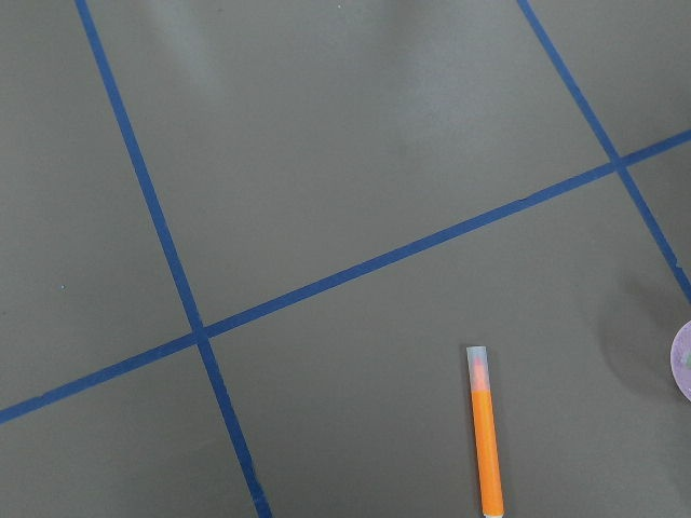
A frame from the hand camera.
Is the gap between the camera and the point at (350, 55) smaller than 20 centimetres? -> no
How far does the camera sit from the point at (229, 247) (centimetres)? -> 43.2 centimetres
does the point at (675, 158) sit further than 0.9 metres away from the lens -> no
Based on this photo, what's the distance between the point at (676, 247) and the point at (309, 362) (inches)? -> 13.3 inches
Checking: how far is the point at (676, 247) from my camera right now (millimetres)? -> 443 millimetres
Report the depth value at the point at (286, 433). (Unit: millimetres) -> 402 millimetres
